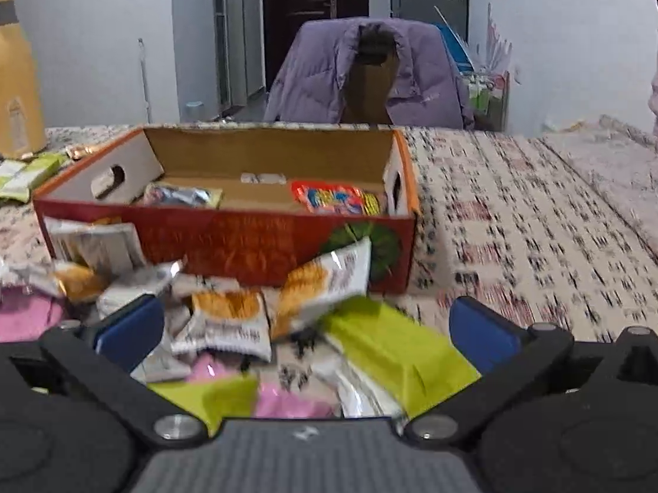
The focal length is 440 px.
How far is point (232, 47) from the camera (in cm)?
399.2
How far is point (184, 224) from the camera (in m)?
0.322
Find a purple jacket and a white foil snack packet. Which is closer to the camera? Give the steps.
Purple jacket: at (425, 95), depth ≈ 123.5 cm
White foil snack packet: at (337, 276), depth ≈ 28.0 cm
Depths: 28.0 < 123.5
Answer: white foil snack packet
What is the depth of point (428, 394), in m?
0.191
